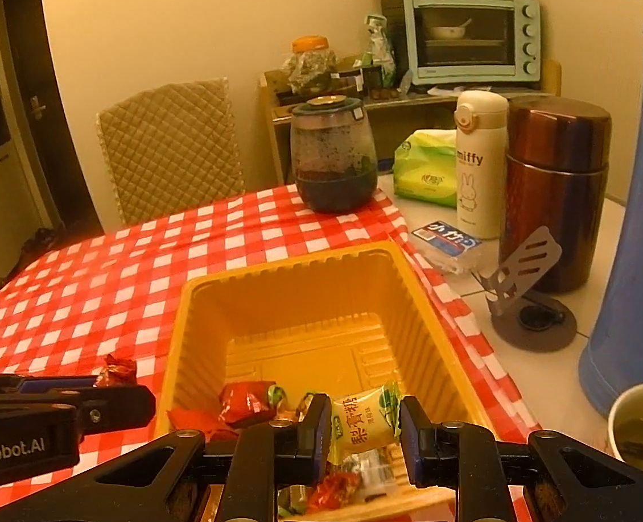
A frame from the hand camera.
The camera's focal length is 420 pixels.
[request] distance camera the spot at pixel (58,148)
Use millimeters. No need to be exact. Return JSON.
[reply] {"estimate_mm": 2760}
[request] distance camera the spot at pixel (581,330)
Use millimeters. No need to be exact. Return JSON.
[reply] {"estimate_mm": 359}
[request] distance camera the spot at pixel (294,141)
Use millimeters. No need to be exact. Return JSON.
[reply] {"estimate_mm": 615}
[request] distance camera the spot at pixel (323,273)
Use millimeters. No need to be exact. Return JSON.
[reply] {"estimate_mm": 415}
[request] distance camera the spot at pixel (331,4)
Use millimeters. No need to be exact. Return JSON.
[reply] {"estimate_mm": 1274}
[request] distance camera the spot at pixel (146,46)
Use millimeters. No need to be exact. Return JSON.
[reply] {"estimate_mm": 1250}
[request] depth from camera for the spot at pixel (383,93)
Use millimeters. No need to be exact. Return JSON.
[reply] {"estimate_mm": 1174}
